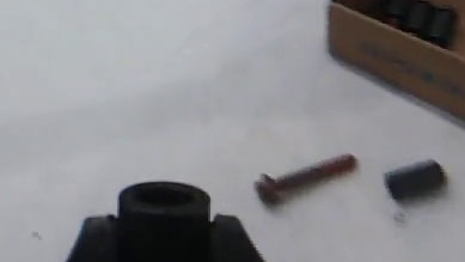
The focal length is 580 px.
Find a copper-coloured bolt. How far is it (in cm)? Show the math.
Location: (270, 189)
Endpoints: (257, 192), (354, 168)
Span in the image = sqrt((354 - 257)**2 + (192 - 168)**2) = 100 px
Physical span ~ 7.3 cm
Depth = focal length * physical span / span in the image = 580 * 7.3 / 100 = 42.3 cm
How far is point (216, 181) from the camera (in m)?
0.442
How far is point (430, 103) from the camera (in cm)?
45.9
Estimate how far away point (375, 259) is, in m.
0.378
